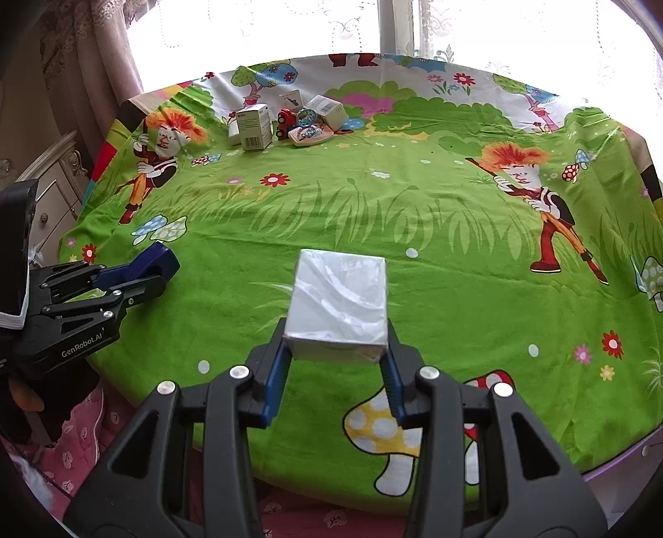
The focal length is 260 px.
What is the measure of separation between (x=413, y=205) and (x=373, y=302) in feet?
0.548

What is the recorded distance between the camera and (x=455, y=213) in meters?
0.228

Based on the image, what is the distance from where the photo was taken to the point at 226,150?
396 mm

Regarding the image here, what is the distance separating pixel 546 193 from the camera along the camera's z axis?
0.818 feet

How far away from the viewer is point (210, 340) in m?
0.159

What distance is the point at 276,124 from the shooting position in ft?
1.428

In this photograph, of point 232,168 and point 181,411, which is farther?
point 232,168

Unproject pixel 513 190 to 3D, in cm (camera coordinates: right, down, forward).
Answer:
(22.1, -8.3, 25.2)

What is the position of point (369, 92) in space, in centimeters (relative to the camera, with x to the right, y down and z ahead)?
(6.6, -32.0, 41.5)

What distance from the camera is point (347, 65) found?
1.379 ft

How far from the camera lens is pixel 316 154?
335mm

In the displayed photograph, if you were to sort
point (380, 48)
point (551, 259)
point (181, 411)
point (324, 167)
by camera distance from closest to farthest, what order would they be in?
point (181, 411) < point (551, 259) < point (324, 167) < point (380, 48)

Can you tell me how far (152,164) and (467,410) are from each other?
1.680 feet

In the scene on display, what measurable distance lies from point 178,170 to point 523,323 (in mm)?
509

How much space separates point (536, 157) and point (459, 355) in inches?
13.60

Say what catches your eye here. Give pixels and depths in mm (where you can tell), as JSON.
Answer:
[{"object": "cabinet", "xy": [54, 186]}, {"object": "blue box", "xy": [160, 258], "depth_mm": 172}, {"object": "white plastic-wrapped box", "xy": [340, 306], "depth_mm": 95}]

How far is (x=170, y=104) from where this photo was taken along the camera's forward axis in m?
0.353

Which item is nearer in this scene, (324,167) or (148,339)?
(148,339)
